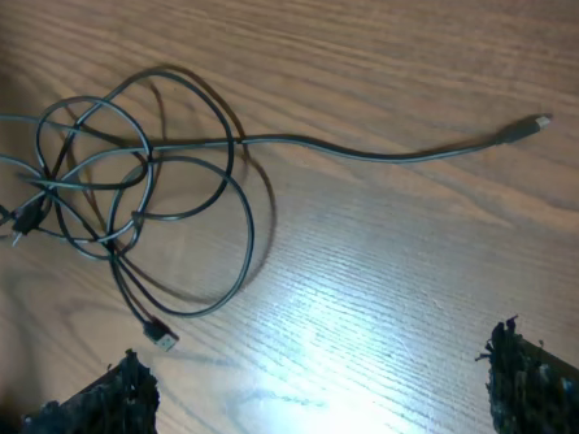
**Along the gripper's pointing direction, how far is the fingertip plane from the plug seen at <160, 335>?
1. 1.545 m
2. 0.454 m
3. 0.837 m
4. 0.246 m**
4

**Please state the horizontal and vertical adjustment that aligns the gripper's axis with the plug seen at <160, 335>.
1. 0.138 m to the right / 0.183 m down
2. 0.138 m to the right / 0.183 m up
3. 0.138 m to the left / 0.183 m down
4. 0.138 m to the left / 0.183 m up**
3

